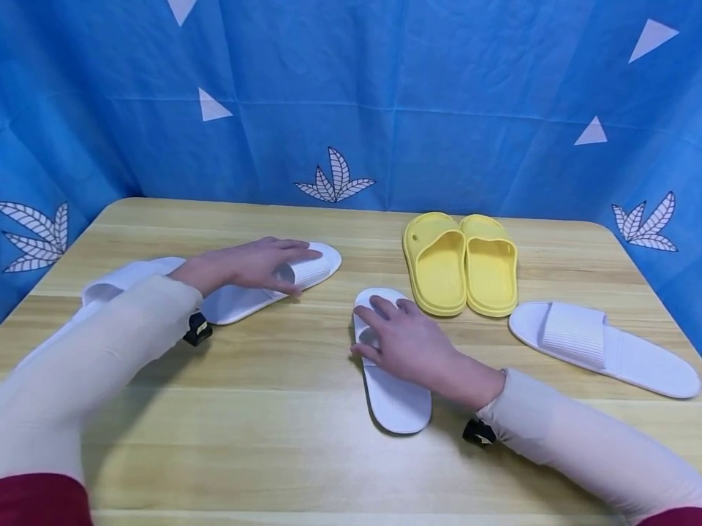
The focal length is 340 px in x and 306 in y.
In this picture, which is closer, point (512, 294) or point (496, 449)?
point (496, 449)

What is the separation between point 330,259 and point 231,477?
1.107 ft

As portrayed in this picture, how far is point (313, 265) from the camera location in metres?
0.541

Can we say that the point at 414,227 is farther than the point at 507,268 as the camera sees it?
Yes

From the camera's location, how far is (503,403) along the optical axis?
1.058 ft

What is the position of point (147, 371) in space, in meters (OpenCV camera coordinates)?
(-0.264, 0.156, 0.469)

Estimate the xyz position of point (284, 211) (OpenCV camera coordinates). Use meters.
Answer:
(-0.132, -0.114, 0.700)

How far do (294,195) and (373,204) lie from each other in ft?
0.517

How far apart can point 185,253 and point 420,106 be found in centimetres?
47.3

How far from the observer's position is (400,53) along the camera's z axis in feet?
1.607

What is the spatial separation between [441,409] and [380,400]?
0.254 feet

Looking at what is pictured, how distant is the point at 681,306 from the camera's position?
0.531 m

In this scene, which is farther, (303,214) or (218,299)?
(303,214)

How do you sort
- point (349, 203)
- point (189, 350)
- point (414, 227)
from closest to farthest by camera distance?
point (189, 350), point (414, 227), point (349, 203)

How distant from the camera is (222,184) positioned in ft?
2.234

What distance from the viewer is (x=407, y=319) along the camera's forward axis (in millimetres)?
419

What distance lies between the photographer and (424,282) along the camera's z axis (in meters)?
0.544

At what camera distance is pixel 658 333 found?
497 millimetres

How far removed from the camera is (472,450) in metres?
0.391

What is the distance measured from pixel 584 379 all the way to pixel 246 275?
0.485m

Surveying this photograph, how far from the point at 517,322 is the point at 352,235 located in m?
0.324

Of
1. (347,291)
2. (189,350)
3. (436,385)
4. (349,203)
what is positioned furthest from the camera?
(349,203)

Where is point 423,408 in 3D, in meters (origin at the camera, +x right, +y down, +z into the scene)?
(0.089, 0.196, 0.414)
